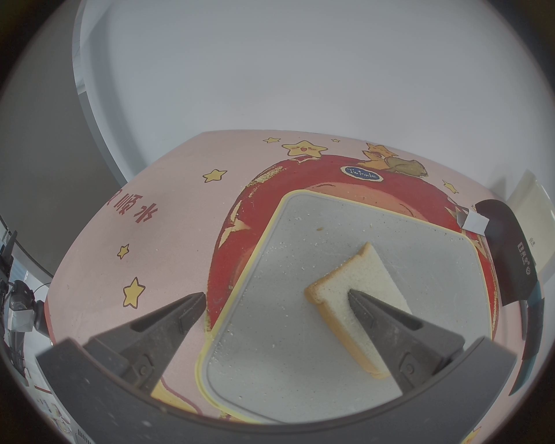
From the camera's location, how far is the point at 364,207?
152mm

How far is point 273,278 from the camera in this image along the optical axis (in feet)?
0.35

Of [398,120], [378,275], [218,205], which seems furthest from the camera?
[398,120]

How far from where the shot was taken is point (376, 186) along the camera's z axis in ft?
0.59

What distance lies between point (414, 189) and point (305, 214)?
0.617 feet

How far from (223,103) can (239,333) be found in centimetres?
47.5

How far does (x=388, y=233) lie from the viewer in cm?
12.6

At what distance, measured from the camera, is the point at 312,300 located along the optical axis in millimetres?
89

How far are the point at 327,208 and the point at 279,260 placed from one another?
0.07 meters

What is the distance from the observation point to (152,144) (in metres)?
0.48

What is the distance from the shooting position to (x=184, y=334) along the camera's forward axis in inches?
2.58

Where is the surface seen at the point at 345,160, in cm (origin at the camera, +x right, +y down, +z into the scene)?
(11.5, -10.2, 22.7)

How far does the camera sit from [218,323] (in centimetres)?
8.6

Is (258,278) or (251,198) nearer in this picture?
(258,278)

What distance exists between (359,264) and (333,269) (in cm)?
2.0

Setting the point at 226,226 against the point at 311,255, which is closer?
the point at 311,255

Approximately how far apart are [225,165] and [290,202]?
14.1 centimetres

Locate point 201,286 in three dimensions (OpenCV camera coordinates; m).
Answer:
(-0.059, 0.050, 0.105)

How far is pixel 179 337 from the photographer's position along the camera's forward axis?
6.1 centimetres

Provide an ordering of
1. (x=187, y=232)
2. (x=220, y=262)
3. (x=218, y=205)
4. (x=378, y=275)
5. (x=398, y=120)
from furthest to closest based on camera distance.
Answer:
(x=398, y=120), (x=218, y=205), (x=187, y=232), (x=220, y=262), (x=378, y=275)

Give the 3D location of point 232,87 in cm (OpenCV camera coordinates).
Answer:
(-11.0, -33.8, 28.9)

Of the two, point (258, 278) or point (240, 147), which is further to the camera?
point (240, 147)

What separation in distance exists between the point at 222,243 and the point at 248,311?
64 mm
